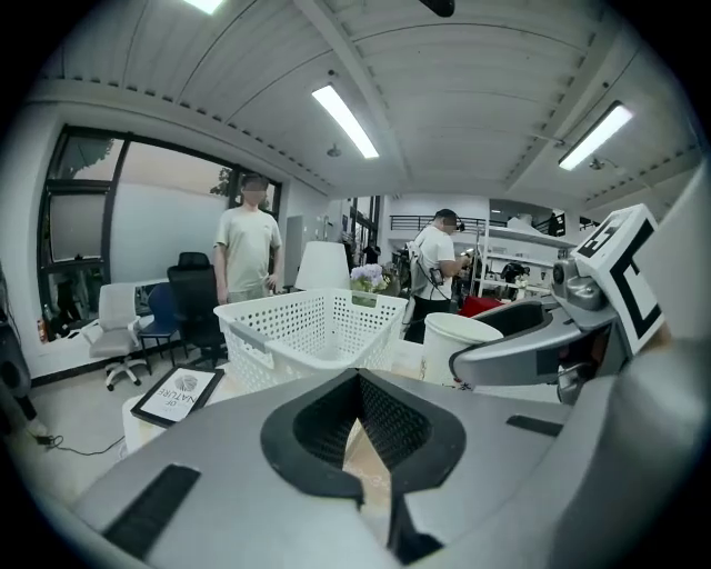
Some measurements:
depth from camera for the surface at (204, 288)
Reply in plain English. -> The surface at (204, 288) sits 53.4 in from the camera.
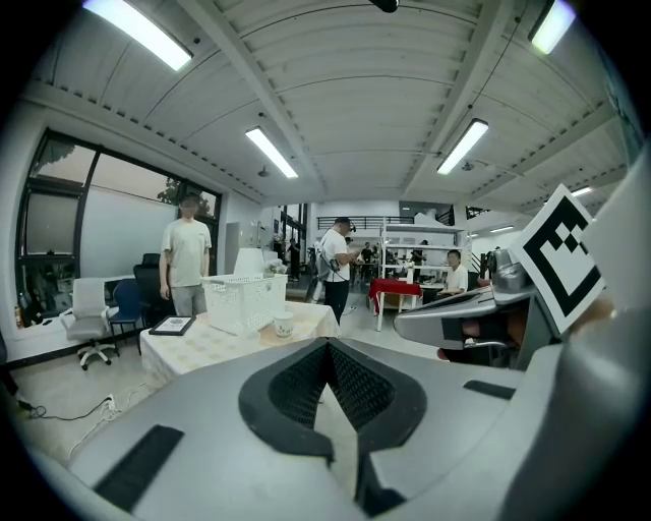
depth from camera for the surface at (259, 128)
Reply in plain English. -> The surface at (259, 128) sits 51.3 in from the camera.
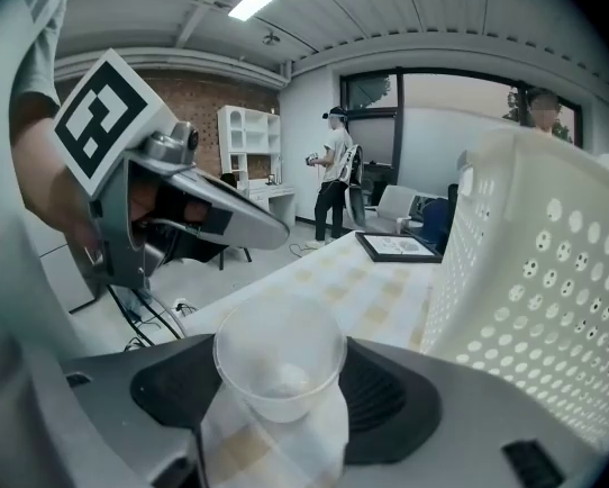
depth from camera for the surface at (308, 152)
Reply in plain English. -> The surface at (308, 152) sits 108.6 in from the camera.
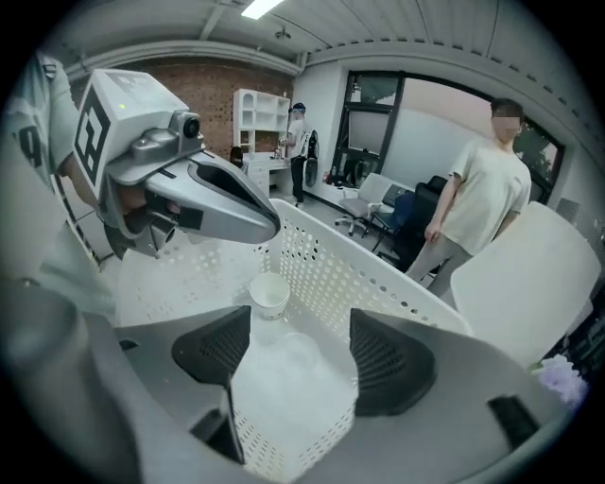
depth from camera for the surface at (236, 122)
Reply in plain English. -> The surface at (236, 122) sits 72.2 in from the camera.
